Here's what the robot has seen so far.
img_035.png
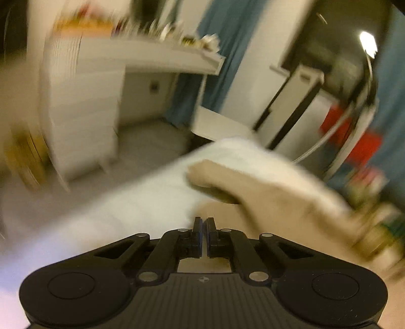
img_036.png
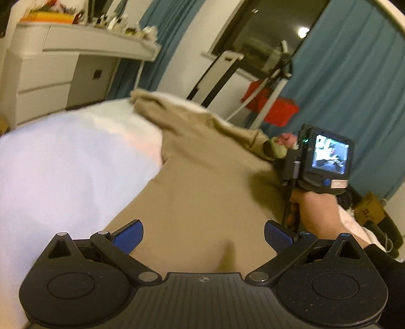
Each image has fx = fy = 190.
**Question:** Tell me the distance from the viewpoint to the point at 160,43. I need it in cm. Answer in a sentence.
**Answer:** From the viewpoint of this photo, the point at 160,43 is 136.0 cm away.

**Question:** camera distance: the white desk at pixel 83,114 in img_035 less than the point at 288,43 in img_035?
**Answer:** Yes.

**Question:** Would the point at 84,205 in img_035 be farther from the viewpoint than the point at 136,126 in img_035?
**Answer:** No.

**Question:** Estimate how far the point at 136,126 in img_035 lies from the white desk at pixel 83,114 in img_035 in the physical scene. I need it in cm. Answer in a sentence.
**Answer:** The direct distance between the white desk at pixel 83,114 in img_035 and the point at 136,126 in img_035 works out to 80.5 cm.

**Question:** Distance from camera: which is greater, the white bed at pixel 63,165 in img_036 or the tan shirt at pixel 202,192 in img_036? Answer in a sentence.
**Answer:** Of the pair the white bed at pixel 63,165 in img_036 and the tan shirt at pixel 202,192 in img_036, the one farther out is the tan shirt.

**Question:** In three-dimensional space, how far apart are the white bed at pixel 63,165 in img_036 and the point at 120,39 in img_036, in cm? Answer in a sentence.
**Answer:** The white bed at pixel 63,165 in img_036 and the point at 120,39 in img_036 sit about 116.8 cm from each other.

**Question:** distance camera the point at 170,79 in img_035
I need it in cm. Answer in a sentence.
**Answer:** Looking through the camera, the point at 170,79 in img_035 is about 149.0 cm away.

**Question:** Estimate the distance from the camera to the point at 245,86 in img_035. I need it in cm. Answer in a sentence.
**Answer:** Measured from the camera, the point at 245,86 in img_035 is 140.5 cm away.

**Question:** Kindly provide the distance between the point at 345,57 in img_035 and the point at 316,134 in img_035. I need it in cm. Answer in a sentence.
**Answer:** Measured point to point, the point at 345,57 in img_035 and the point at 316,134 in img_035 are 73.2 cm apart.

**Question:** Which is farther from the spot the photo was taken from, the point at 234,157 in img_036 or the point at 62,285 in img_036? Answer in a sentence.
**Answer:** Out of the point at 234,157 in img_036 and the point at 62,285 in img_036, the one further from the camera is the point at 234,157 in img_036.

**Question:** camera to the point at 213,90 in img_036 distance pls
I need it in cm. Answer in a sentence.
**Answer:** From the lens, the point at 213,90 in img_036 is about 102.1 cm away.

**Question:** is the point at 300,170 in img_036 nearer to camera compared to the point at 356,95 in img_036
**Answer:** Yes.

